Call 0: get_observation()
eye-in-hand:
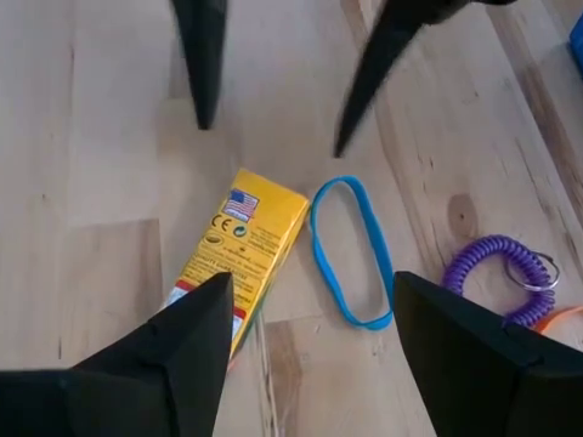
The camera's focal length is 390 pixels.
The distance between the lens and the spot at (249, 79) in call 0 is 22.7 centimetres.
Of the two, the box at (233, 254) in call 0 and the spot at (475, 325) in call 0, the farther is the box at (233, 254) in call 0.
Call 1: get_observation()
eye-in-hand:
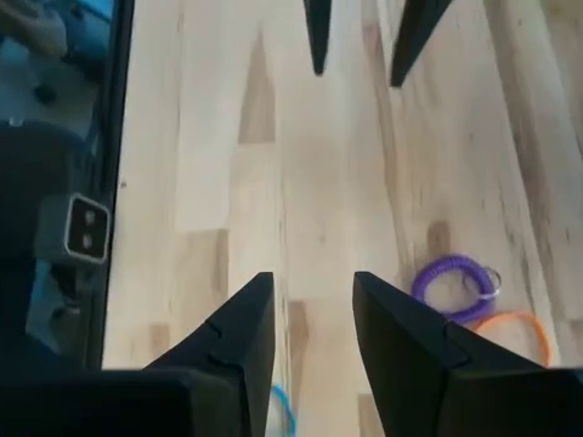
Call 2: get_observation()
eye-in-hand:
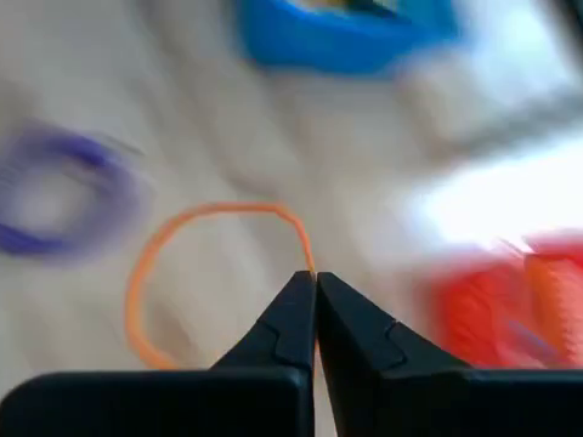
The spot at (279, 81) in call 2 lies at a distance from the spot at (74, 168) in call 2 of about 11.2 centimetres.
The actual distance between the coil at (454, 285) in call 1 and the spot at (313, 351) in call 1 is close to 10.7 centimetres.
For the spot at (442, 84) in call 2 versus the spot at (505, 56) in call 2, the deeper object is the spot at (505, 56) in call 2.
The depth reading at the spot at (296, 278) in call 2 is 10.0 centimetres.
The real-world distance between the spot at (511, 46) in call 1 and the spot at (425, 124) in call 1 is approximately 10.0 centimetres.
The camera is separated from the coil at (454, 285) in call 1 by 27.4 centimetres.
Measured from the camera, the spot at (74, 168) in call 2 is 15.3 centimetres away.
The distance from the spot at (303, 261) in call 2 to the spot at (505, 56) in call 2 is 26.4 centimetres.
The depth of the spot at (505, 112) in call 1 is 30.6 centimetres.
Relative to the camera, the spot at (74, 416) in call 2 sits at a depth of 3.5 centimetres.
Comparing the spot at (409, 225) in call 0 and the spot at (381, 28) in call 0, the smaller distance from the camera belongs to the spot at (381, 28) in call 0.
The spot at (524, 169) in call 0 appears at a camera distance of 22.3 centimetres.
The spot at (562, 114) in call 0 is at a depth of 24.1 centimetres.
